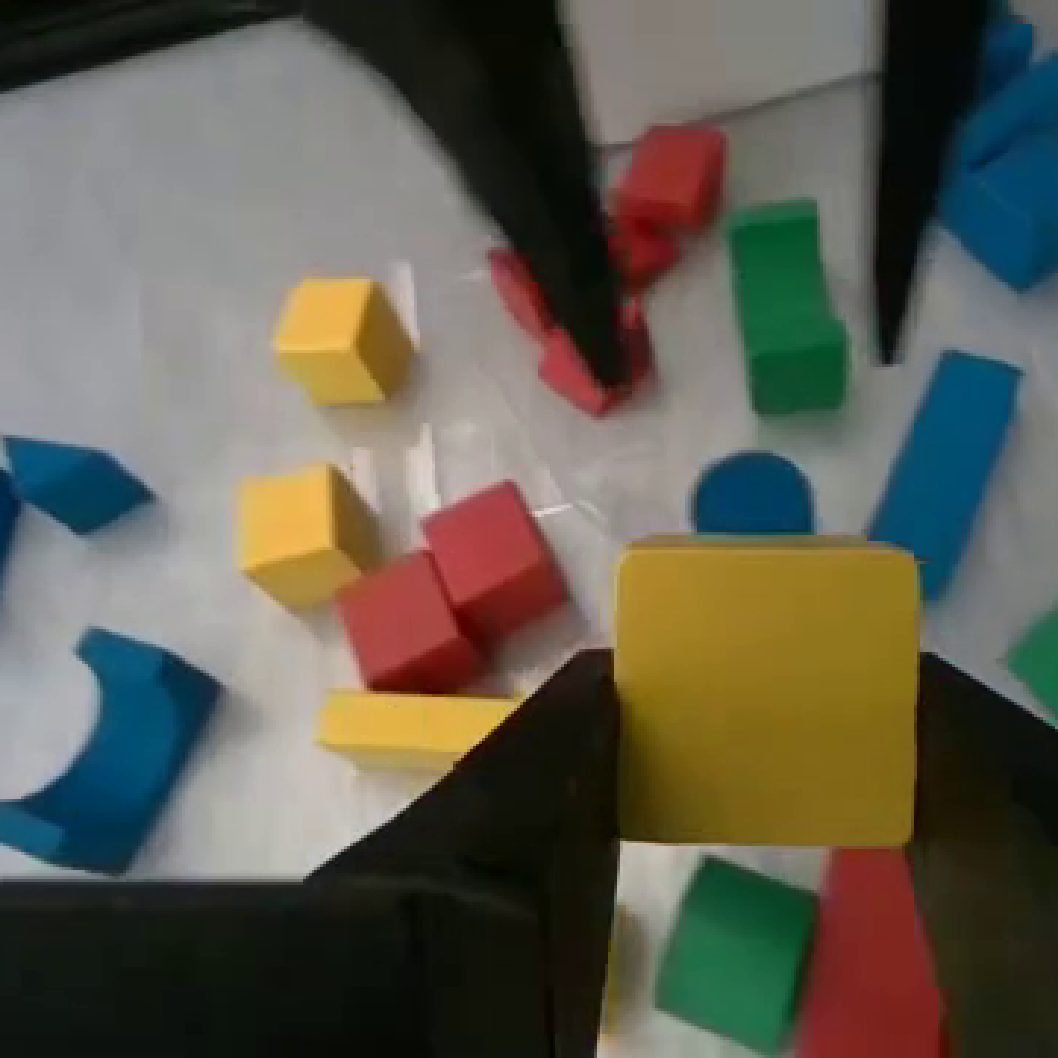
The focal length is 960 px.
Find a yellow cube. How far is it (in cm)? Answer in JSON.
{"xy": [765, 659], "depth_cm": 9.5}
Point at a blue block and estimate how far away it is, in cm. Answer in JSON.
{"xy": [930, 501], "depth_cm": 26.5}
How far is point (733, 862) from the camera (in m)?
0.24
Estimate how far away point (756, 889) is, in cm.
22.5
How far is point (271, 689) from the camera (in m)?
0.29
